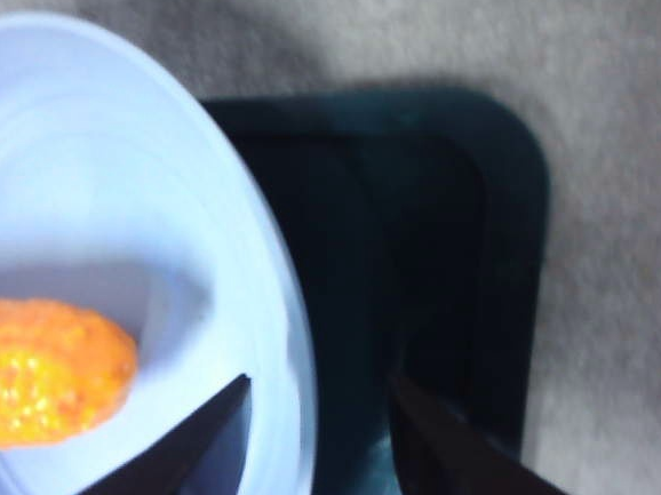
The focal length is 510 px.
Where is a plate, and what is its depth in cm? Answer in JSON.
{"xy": [98, 193], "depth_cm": 17.0}
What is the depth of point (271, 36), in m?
0.141
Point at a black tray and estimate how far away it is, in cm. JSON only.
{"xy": [406, 196], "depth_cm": 12.9}
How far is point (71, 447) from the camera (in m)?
0.190
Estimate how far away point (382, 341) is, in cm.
13.5
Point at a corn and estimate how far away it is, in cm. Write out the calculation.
Location: (38, 370)
Opposite edges: (39, 300), (39, 444)
Apparent size = 444 - 300 = 144 px
Actual size ≈ 3.9 cm
Depth = focal length · actual size / apparent size = 510 · 3.9 / 144 = 13.8 cm
